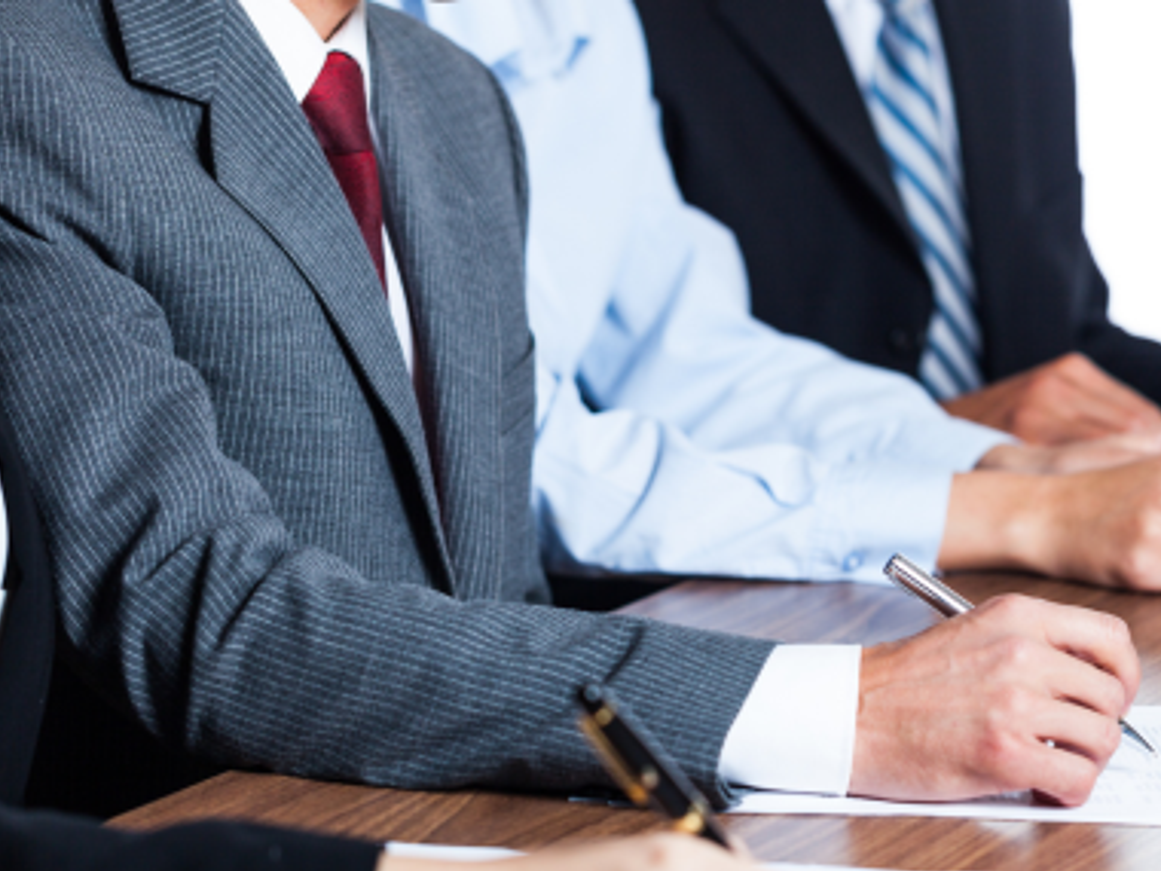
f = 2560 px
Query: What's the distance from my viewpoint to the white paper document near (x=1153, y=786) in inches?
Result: 38.5 inches
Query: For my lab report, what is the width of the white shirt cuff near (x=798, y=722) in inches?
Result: 2.5 inches
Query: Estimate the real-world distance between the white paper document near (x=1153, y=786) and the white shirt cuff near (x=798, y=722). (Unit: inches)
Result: 5.4 inches
